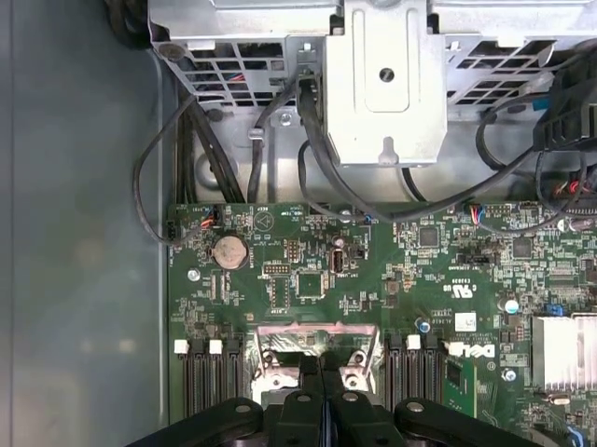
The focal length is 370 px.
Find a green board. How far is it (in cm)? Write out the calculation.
Pixel: (312, 270)
Edges: (168, 308), (531, 326)
Apparent span = sqrt((531 - 168)^2 + (326 - 308)^2) = 363 px
Actual span ≈ 22.6 cm
Depth = focal length * actual span / apparent span = 370 * 22.6 / 363 = 23.0 cm
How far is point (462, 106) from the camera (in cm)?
23.7
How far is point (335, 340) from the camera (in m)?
0.229
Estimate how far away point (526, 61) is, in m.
0.176
